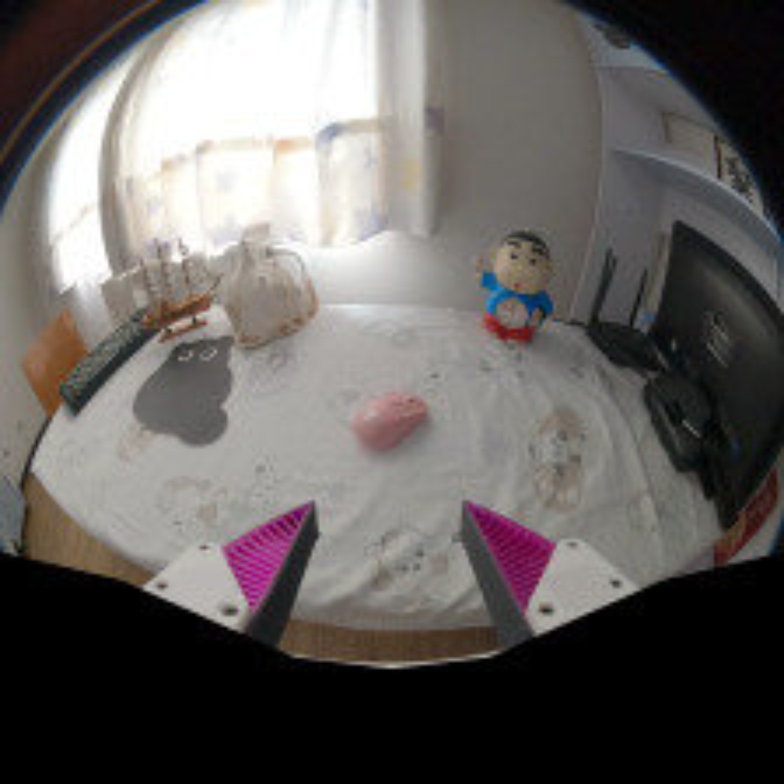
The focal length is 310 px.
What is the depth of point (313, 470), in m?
0.36
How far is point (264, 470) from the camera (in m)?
0.35
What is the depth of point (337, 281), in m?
0.90
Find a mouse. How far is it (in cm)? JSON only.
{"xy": [390, 418], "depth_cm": 39.2}
